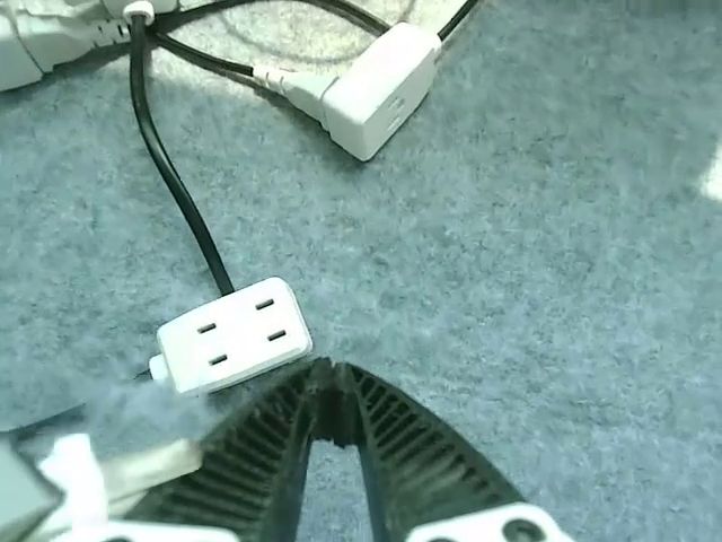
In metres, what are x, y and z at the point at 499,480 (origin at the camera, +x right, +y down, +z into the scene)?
(0.021, 0.035, 0.086)

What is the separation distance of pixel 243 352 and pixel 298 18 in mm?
148

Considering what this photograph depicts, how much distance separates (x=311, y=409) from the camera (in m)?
0.106

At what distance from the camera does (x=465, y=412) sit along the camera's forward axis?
198mm

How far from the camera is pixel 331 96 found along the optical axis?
0.191 m

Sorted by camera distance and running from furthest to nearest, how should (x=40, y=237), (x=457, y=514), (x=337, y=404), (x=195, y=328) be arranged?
(x=40, y=237), (x=195, y=328), (x=337, y=404), (x=457, y=514)

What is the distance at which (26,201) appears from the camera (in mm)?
204

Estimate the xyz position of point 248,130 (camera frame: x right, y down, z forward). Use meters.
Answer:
(-0.053, -0.059, 0.214)

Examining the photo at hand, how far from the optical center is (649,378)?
20.4 centimetres

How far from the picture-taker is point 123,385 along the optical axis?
0.193m

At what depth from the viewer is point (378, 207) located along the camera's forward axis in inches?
8.31

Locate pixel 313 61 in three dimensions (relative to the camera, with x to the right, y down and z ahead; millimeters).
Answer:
(-27, -91, 222)

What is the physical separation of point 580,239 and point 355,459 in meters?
0.127

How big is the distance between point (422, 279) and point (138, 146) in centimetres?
12.9

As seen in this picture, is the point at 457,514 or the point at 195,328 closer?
the point at 457,514

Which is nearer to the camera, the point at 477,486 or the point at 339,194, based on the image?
the point at 477,486

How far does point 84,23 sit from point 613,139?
0.224 meters

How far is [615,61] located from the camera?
0.755ft

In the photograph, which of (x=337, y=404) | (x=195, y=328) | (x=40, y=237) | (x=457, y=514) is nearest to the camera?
(x=457, y=514)

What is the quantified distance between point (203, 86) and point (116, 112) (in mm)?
37

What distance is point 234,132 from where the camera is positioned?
21.4cm

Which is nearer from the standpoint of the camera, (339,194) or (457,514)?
(457,514)

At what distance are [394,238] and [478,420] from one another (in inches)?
3.11
